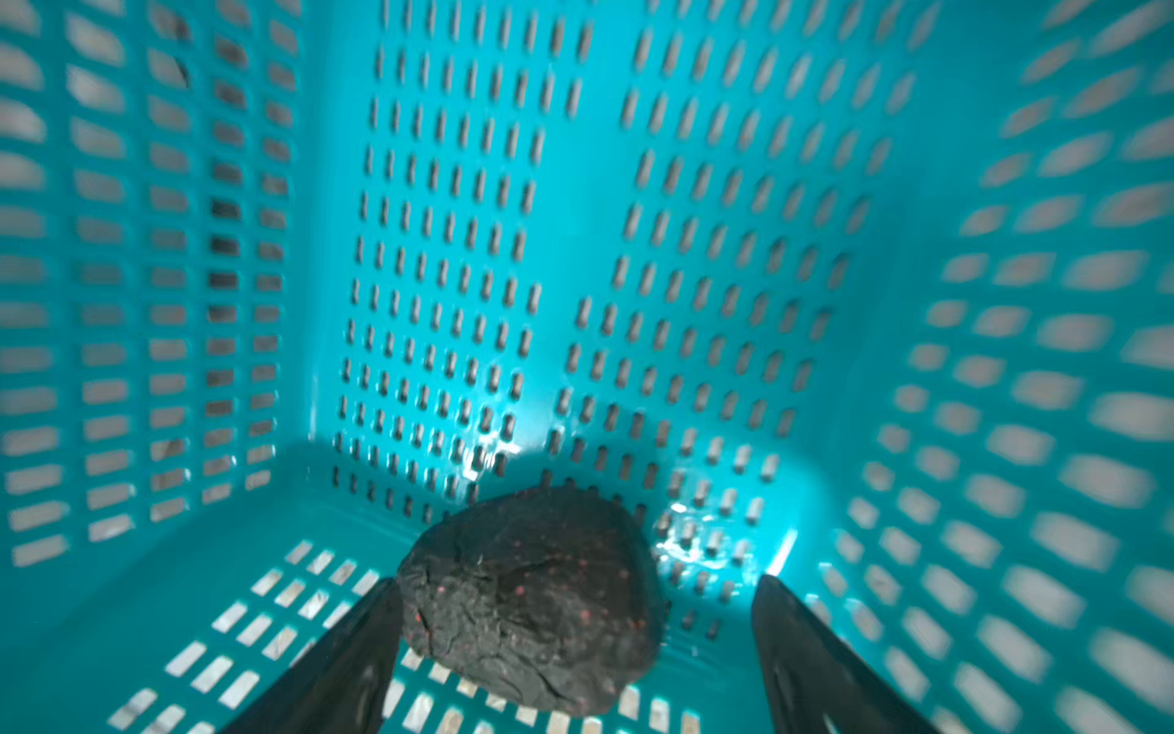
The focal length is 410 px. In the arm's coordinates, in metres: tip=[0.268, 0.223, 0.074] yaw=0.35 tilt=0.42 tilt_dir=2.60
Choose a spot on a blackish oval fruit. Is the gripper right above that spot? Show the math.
Blackish oval fruit: at (534, 604)
Where the gripper would land: (599, 533)
Gap right in the image: about -0.013 m
Gap up in the image: about -0.010 m
Image right, in the arm's axes = (cos(yaw), sin(yaw)) = (cos(0.35), sin(0.35)) = (0.939, 0.343)
Image up, in the arm's axes = (-sin(yaw), cos(yaw)) = (-0.343, 0.939)
Move = gap right * image right + gap up * image up = -0.013 * (0.939, 0.343) + (-0.010) * (-0.343, 0.939) = (-0.009, -0.014) m
Target = tip + move = (0.268, 0.223) + (-0.009, -0.014) = (0.259, 0.209) m
Distance to move = sqrt((-0.009)^2 + (-0.014)^2) = 0.017 m
Lined up (within 0.02 m)? 0.017 < 0.02, so yes
